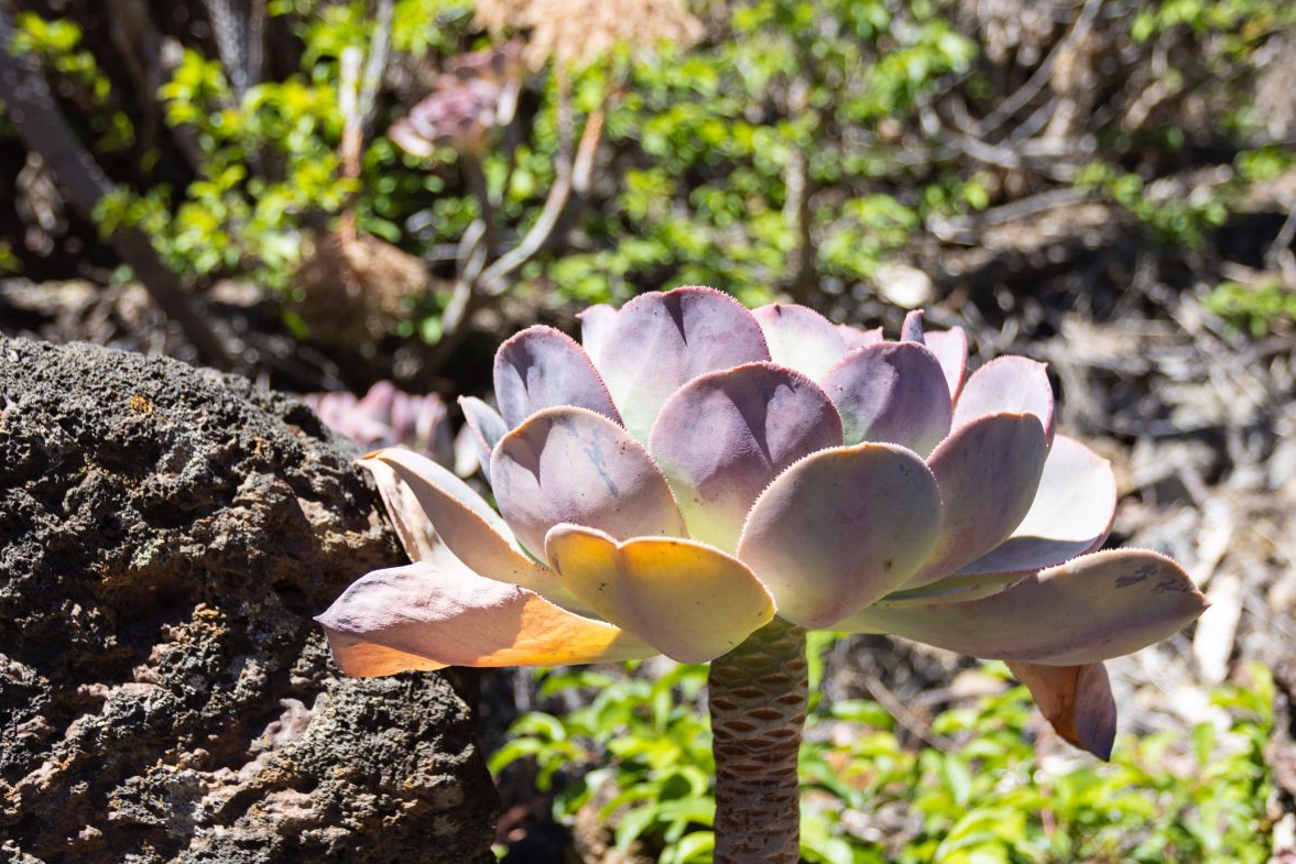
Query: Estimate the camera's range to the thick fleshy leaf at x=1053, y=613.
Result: 15.2 inches
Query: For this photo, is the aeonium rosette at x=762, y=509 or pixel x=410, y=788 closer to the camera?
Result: the aeonium rosette at x=762, y=509
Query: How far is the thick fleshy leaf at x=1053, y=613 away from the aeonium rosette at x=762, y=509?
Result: 3.0 inches
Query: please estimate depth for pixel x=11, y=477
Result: 16.2 inches
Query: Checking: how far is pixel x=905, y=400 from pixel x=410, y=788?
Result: 6.2 inches
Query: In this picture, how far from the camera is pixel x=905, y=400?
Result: 15.1 inches
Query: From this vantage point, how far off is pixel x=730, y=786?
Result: 16.1 inches
